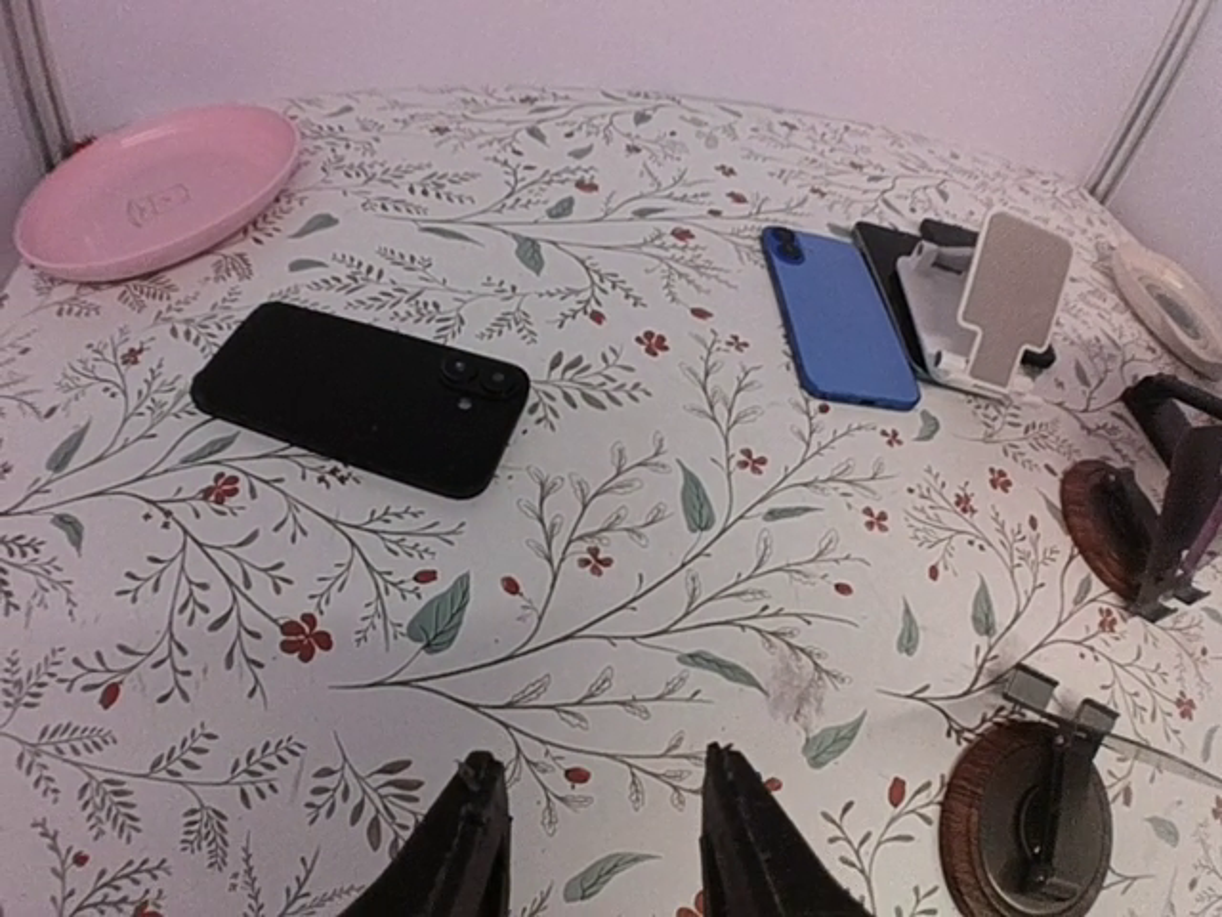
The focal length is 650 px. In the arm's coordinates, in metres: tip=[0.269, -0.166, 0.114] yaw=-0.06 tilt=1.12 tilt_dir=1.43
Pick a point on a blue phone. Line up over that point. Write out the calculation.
Blue phone: pixel (842, 333)
Spot straight below the gripper: (548, 832)
Offset right in the image ≈ 0.148 m
Offset up in the image ≈ 0.243 m
Image right, in the arm's axes = (cos(yaw), sin(yaw)) = (cos(-0.06), sin(-0.06)) = (0.998, -0.060)
Image up, in the arm's axes = (-sin(yaw), cos(yaw)) = (0.060, 0.998)
Move = offset right × image right + offset up × image up = 0.148 × (0.998, -0.060) + 0.243 × (0.060, 0.998) = (0.162, 0.234) m
Target = tip + move = (0.269, -0.166) + (0.162, 0.234) = (0.431, 0.068) m
Distance to move = √(0.162² + 0.234²) = 0.285 m
Lined up before moving (within 0.02 m)? 0.285 ≥ 0.02, so no
